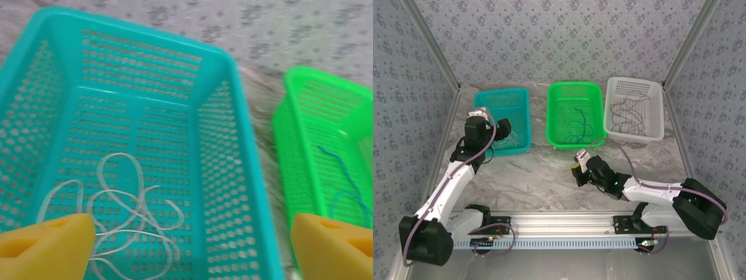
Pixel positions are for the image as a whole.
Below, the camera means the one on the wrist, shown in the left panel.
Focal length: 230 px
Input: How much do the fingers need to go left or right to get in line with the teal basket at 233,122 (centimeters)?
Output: right 5.2
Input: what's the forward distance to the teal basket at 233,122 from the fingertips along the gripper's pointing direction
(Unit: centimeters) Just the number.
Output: 20.1
